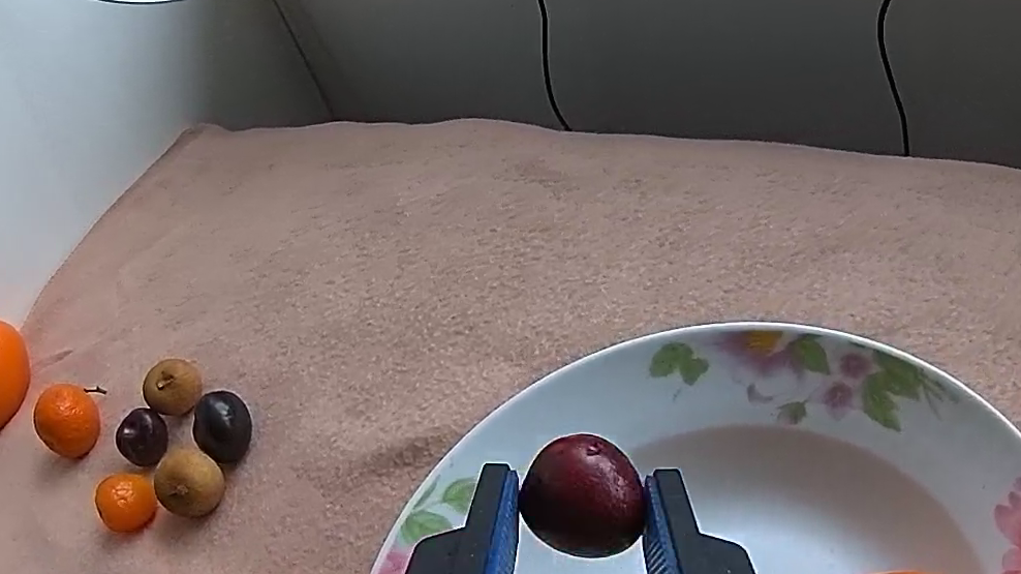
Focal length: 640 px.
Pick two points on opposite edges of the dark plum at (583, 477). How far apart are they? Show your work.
Real span ≈ 2.4 cm
Edge pixels: (583, 433), (583, 557)
Span in pixels = 557 − 433 = 124 px
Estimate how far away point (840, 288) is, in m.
0.207
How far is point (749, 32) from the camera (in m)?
0.349
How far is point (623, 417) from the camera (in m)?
0.170
